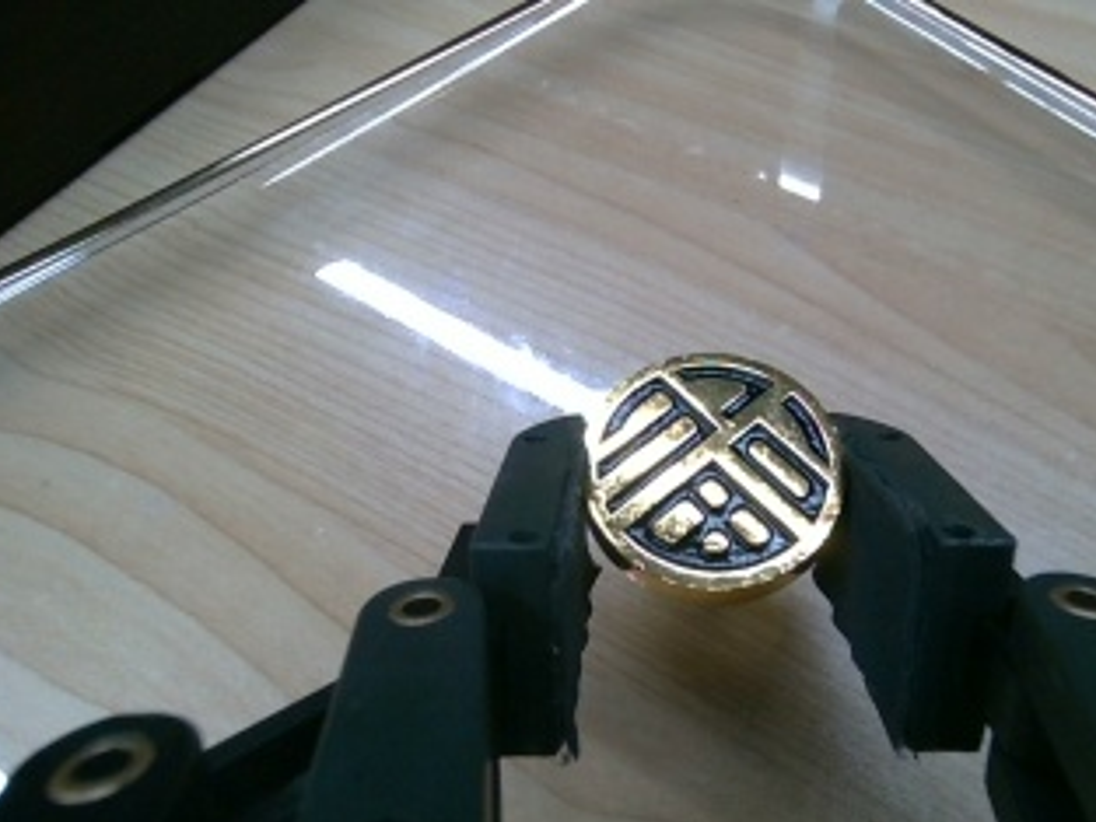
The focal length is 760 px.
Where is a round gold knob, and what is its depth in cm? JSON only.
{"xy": [709, 435], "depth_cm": 9.0}
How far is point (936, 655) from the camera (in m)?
0.07
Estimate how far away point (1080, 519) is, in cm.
12.9
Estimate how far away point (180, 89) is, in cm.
18.9
